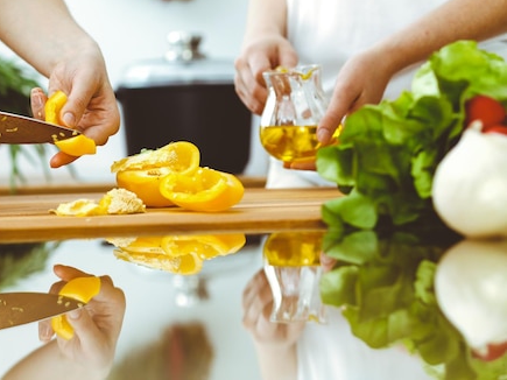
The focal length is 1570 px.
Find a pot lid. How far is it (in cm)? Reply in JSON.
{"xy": [178, 65], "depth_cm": 277.3}
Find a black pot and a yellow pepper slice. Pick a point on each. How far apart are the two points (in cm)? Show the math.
Black pot: pixel (187, 105), depth ≈ 272.4 cm
Yellow pepper slice: pixel (155, 170), depth ≈ 165.3 cm
Offset across the image ≈ 13.2 cm
Depth offset = 272.4 − 165.3 = 107.1 cm
Total distance = √(offset across the image² + depth offset²) = √(13.2² + 107.1²) = 107.9 cm
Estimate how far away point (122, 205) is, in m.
1.563
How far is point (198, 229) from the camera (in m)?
1.495
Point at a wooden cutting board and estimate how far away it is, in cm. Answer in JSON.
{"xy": [149, 223], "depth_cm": 149.1}
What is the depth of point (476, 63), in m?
1.393
